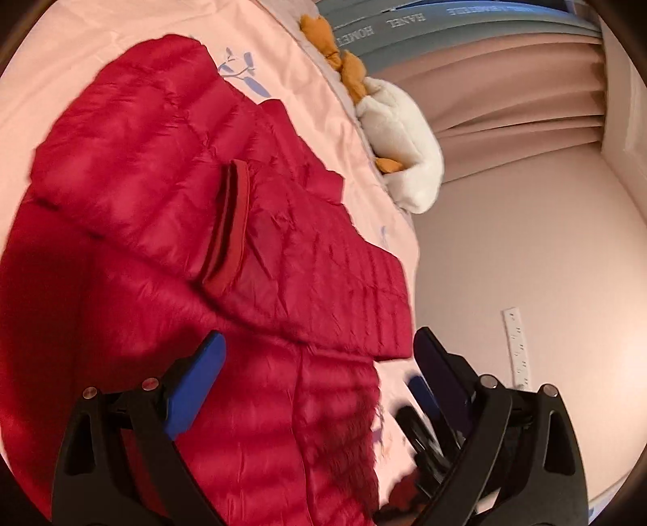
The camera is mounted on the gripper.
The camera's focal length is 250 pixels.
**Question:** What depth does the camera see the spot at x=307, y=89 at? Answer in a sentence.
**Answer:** The distance from the camera to the spot at x=307, y=89 comes out to 18.4 inches.

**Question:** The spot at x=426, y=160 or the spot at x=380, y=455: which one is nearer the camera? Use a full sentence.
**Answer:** Of the spot at x=426, y=160 and the spot at x=380, y=455, the camera is closer to the spot at x=380, y=455.

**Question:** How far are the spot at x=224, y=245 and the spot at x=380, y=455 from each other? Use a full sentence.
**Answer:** The distance of the spot at x=224, y=245 from the spot at x=380, y=455 is about 17.0 inches.

